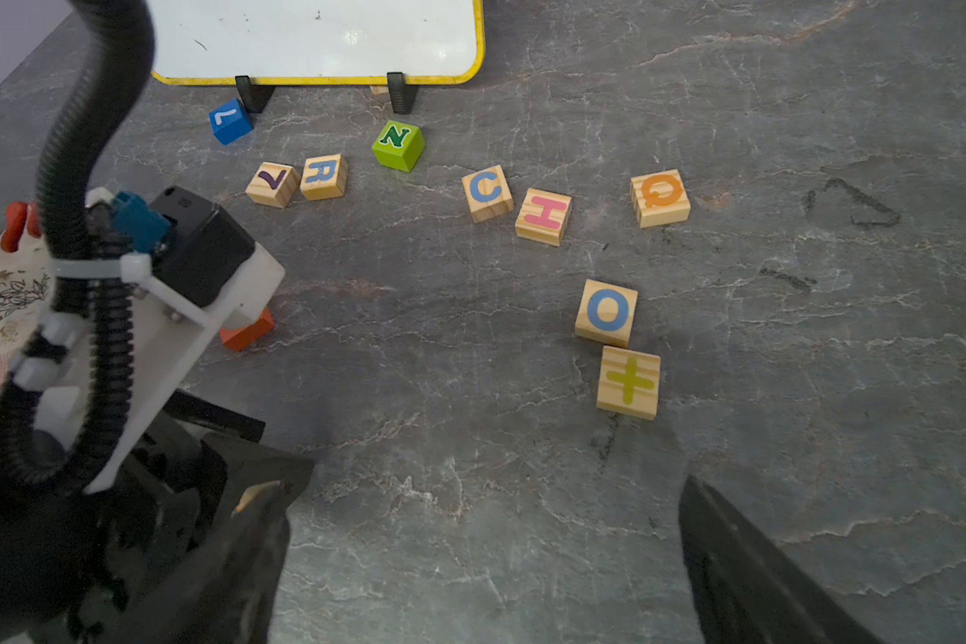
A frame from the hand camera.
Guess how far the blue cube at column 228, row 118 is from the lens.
about 40.1cm
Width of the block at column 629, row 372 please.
about 2.9cm
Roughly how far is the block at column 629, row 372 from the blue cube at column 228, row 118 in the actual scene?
about 38.1cm
